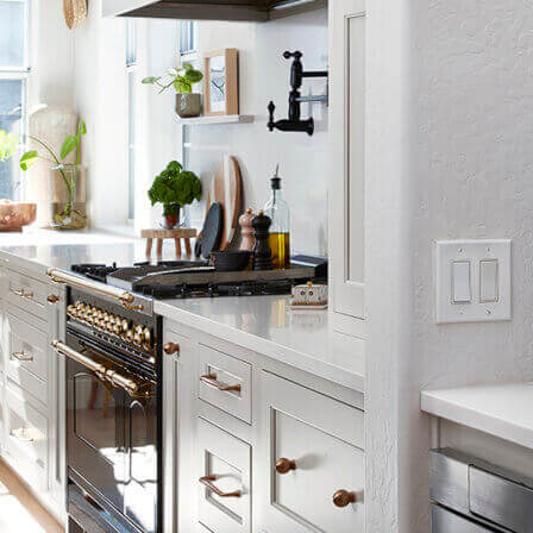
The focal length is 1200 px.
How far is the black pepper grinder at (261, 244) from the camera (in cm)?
374.8
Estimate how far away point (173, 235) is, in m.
4.680
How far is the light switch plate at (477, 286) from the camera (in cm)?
174.2
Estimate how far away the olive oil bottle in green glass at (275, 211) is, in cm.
391.6
